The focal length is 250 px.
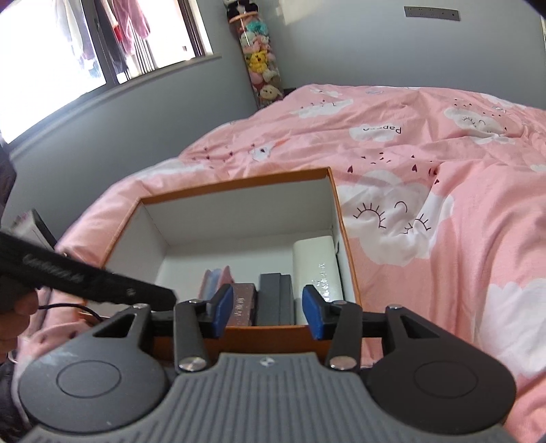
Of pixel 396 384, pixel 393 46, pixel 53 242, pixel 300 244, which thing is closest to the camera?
pixel 396 384

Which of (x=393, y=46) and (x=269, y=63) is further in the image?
(x=269, y=63)

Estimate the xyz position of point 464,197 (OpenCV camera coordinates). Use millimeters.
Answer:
(286, -46, 293)

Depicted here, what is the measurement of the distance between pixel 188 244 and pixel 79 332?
0.259m

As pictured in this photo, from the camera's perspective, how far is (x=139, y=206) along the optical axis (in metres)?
0.376

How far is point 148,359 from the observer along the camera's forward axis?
54 mm

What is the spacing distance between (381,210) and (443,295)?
185 millimetres

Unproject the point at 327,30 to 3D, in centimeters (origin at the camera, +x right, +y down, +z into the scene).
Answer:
(47.5, -160.4, 156.8)

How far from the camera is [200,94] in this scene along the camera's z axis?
5.568 feet

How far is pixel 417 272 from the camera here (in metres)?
0.296

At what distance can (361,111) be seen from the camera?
2.247 ft

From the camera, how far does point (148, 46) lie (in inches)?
67.60

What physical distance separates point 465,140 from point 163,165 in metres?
0.823

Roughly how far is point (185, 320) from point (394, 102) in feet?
2.715

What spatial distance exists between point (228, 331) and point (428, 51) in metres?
2.131

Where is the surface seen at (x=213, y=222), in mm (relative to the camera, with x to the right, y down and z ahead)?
(-90, -11, 408)

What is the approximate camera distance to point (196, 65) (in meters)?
1.590

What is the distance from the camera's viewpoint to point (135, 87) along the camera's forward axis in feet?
4.188

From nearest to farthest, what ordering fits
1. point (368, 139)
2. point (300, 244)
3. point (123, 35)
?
point (300, 244) → point (368, 139) → point (123, 35)

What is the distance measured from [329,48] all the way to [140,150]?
1.658 m

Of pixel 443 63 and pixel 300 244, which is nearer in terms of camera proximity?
pixel 300 244

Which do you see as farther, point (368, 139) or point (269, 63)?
point (269, 63)

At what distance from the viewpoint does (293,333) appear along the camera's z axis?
0.185m
